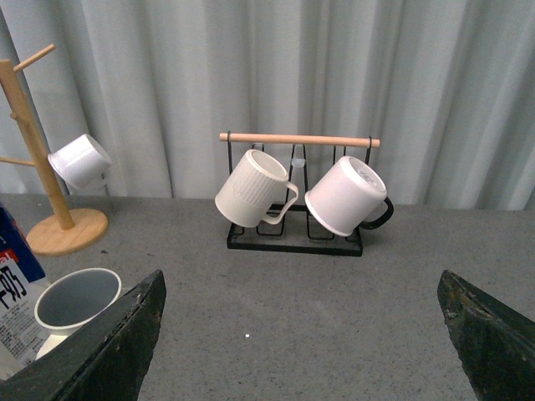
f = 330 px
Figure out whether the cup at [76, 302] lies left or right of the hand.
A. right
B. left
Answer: B
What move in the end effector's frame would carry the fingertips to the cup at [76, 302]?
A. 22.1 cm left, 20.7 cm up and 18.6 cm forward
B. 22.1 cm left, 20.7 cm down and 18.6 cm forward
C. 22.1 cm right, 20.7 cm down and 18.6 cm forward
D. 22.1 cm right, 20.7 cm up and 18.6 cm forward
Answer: B
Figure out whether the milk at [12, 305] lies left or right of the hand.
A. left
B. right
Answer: A
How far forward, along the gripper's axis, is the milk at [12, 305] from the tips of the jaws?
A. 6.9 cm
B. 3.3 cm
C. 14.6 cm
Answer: C
